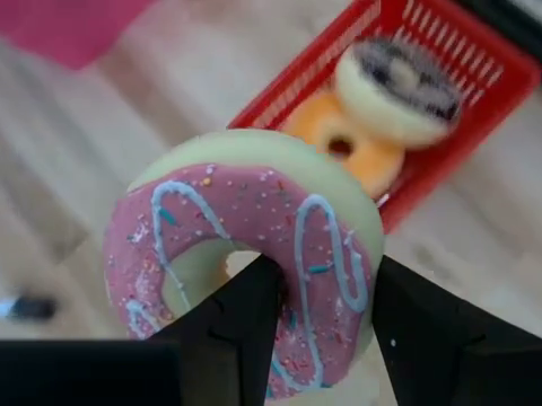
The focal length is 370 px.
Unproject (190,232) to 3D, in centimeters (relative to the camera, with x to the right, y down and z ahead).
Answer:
(-1.9, 0.7, 9.0)

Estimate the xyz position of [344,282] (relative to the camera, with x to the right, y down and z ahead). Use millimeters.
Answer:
(18, 19, 88)

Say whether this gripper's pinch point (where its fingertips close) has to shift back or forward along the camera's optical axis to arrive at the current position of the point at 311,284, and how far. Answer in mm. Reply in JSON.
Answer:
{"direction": "back", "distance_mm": 19}

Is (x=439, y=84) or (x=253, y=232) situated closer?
(x=253, y=232)

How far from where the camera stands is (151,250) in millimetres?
93

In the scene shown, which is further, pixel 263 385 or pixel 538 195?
pixel 538 195

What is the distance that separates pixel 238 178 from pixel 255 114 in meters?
0.16

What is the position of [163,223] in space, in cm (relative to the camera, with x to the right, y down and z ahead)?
(-2.6, 0.5, 9.0)

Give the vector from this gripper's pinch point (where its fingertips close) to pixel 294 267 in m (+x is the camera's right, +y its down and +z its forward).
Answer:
(-0.010, -0.004, -0.019)

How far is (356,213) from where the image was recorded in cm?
8.9

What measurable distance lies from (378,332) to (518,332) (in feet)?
0.12

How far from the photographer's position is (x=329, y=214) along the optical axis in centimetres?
8.5

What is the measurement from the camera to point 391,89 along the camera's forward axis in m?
0.21

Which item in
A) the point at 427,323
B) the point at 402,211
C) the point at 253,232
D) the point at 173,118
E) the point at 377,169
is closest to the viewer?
the point at 427,323

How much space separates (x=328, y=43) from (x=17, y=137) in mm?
285

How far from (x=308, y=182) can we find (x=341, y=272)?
23 mm

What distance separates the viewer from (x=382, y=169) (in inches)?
9.11

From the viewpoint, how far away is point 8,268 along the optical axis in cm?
31.8

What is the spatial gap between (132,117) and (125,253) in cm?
24.6

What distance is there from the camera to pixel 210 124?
29.6 cm

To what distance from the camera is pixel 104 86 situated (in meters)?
0.32

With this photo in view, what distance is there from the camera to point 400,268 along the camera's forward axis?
9.1 centimetres

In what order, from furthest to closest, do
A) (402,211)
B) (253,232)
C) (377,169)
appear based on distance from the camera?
(377,169)
(402,211)
(253,232)

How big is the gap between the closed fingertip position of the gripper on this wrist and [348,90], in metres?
0.14

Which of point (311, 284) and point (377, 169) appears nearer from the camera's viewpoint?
point (311, 284)

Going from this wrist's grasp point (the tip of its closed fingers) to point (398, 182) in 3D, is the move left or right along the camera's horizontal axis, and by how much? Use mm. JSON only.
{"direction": "right", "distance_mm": 67}
